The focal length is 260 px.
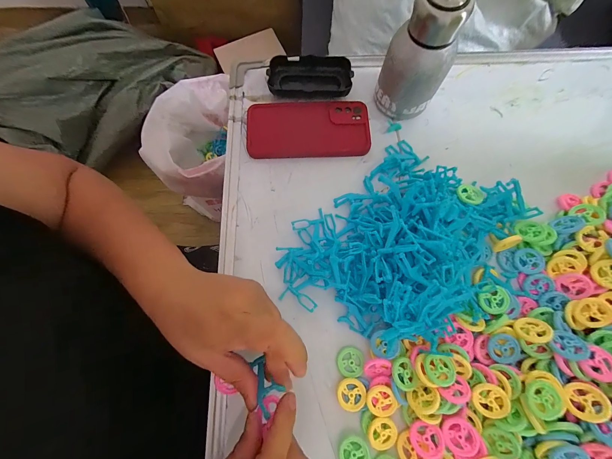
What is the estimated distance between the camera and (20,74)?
0.794 metres

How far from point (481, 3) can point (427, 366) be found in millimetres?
663

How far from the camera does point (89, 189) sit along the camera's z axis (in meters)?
0.286

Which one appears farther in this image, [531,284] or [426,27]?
[531,284]

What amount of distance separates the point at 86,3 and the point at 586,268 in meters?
1.473

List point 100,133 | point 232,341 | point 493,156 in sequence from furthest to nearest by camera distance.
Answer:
point 100,133, point 493,156, point 232,341

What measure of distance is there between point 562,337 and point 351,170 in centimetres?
27.6

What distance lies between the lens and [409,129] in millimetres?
353

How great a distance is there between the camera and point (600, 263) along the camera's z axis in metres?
0.277

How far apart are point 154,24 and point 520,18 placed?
1.241 meters

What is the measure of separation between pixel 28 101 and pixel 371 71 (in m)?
1.006

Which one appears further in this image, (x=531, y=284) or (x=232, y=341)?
(x=531, y=284)

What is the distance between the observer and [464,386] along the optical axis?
252 millimetres

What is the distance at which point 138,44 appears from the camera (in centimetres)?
84.2

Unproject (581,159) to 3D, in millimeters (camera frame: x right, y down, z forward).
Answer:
(359, -91, 340)

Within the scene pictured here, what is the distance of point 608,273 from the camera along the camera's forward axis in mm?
272

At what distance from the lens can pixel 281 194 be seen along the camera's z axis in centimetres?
33.4

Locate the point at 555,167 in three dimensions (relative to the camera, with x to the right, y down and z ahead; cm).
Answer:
(32.7, -8.1, 34.2)

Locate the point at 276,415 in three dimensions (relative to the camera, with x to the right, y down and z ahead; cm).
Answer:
(-2.2, 14.1, 19.7)

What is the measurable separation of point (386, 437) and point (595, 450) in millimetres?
170

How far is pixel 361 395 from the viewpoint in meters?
0.265

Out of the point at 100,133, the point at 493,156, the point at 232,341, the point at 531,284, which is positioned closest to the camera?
the point at 232,341

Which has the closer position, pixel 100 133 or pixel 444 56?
pixel 444 56
